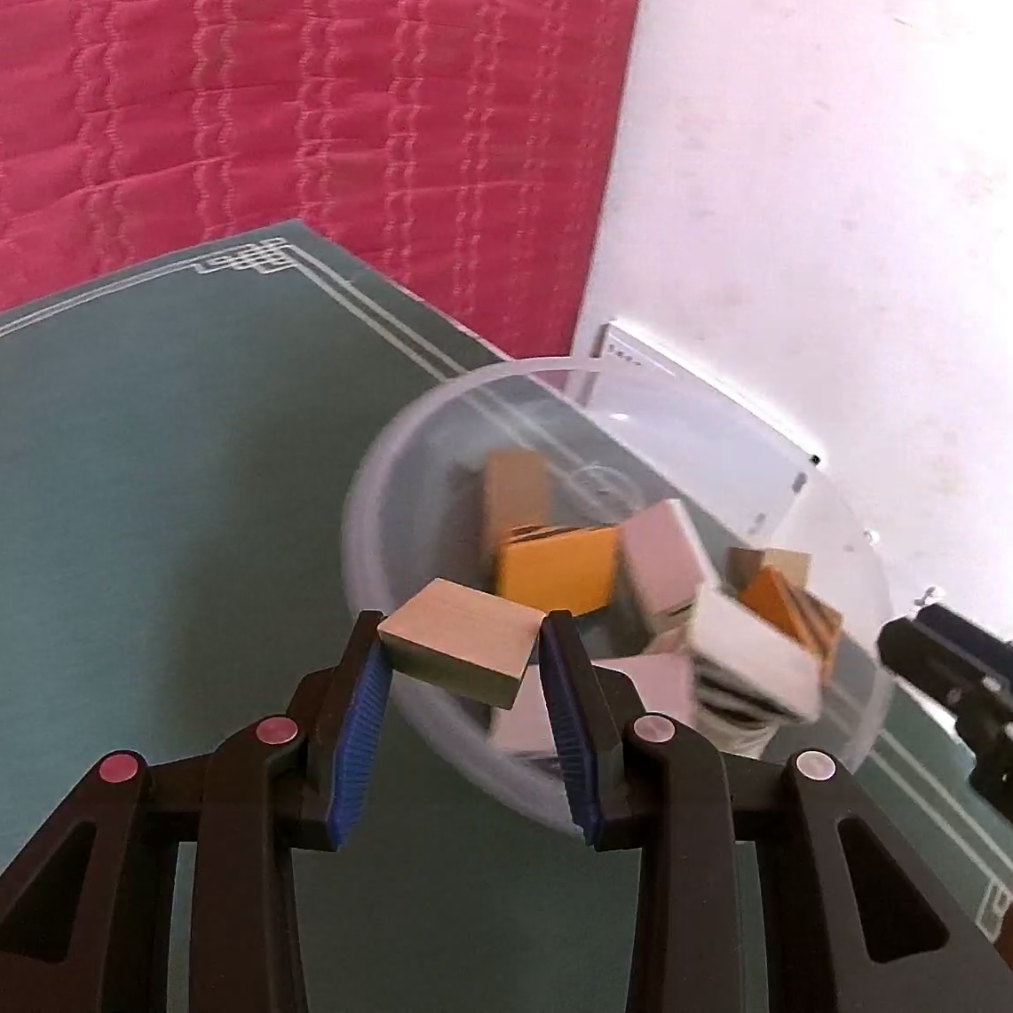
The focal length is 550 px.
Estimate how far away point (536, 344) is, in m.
0.835
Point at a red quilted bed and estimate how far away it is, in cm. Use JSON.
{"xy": [157, 82], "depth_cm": 29.1}
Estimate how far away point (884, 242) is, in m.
0.473
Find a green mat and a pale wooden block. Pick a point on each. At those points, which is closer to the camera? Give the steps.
Green mat: at (24, 570), depth ≈ 17.2 cm
Pale wooden block: at (459, 641), depth ≈ 10.5 cm
Depths: 10.5 < 17.2
Closer: pale wooden block
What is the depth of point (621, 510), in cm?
24.0
